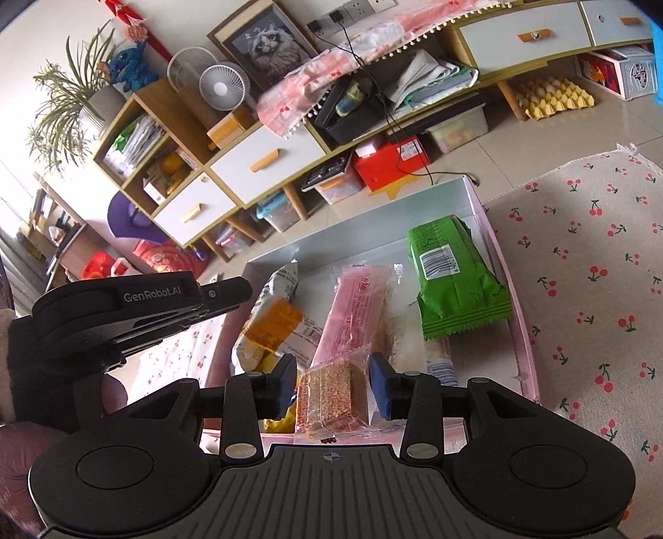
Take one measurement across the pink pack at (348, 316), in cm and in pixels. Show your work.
Real size ≈ 3.6 cm
Opposite edges: (329, 310), (379, 326)
Size in the image = sqrt((379 - 329)^2 + (326 - 310)^2) = 52 px
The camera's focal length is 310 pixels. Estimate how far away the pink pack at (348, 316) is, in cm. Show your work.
Depth = focal length * real size / size in the image = 310 * 3.6 / 52 = 21.5 cm
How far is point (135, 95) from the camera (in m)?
0.719
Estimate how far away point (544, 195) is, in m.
0.221
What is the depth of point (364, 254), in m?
0.306
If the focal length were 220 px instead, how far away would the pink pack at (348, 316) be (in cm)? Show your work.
Depth = focal length * real size / size in the image = 220 * 3.6 / 52 = 15.2 cm
